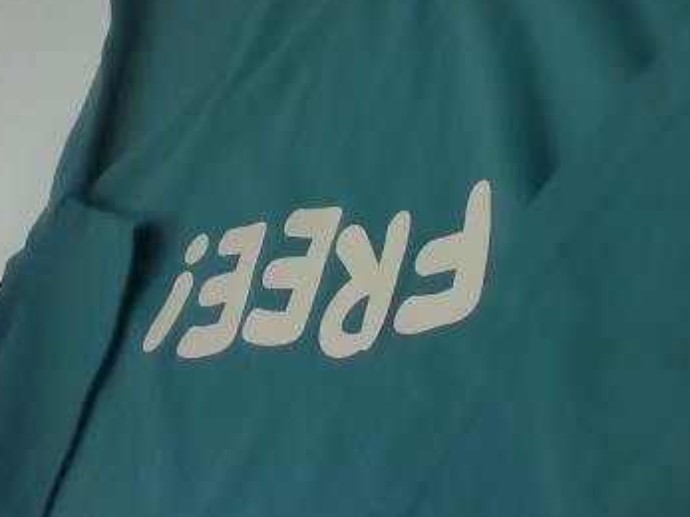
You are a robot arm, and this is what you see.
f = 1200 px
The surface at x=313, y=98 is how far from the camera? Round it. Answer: Roughly 47 cm
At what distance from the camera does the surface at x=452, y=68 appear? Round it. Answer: Roughly 41 cm
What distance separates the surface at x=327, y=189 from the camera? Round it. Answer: Roughly 43 cm
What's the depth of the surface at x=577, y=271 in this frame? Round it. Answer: Roughly 32 cm
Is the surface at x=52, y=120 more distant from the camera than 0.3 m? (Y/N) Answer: Y
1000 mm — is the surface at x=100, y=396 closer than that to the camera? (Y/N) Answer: Y
